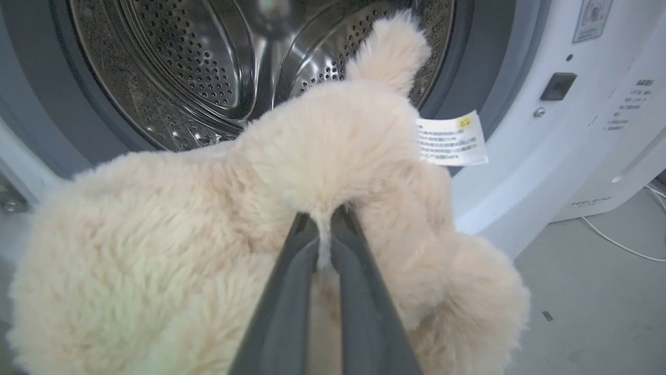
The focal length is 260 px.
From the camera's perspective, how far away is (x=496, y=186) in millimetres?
257

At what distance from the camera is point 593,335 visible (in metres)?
0.502

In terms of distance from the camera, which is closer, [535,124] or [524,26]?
[524,26]

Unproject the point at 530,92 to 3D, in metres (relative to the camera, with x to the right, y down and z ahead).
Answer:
(0.152, -0.067, 0.186)

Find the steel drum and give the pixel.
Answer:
(182, 68)

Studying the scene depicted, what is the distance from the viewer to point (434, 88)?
26.9 centimetres

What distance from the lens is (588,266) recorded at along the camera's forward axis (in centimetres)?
62.6

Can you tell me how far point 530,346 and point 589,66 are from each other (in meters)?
0.558

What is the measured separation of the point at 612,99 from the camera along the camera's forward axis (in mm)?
192

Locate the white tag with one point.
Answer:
(450, 139)

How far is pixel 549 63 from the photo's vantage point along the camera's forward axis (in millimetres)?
173

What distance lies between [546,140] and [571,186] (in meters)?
0.063

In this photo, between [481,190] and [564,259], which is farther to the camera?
[564,259]

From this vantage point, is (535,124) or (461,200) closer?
(535,124)

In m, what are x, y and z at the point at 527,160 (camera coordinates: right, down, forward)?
(0.188, -0.020, 0.237)

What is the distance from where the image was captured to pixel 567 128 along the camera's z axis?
216mm

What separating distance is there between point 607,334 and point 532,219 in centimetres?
53.0

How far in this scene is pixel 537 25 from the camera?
15.2 cm

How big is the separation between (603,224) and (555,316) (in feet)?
1.377
